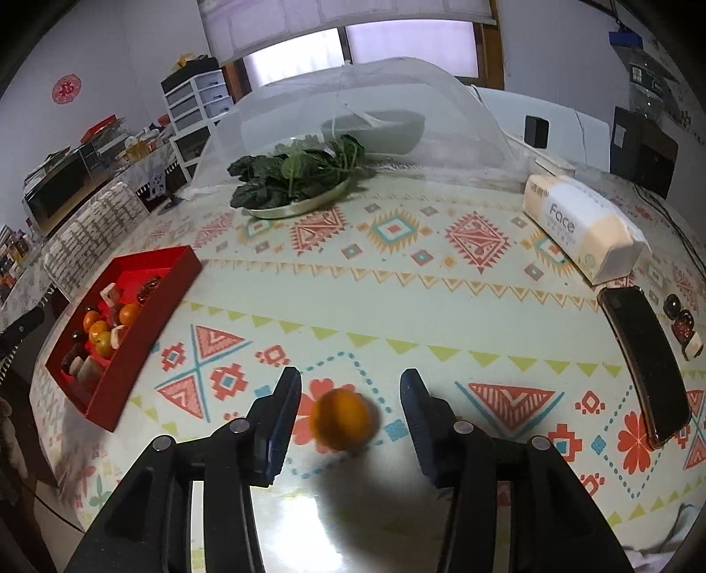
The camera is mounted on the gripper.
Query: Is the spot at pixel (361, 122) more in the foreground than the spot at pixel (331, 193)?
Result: no
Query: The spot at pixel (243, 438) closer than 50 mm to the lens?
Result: no
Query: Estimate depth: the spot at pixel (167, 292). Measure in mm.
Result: 250
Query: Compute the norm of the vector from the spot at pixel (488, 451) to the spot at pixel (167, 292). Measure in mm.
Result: 310
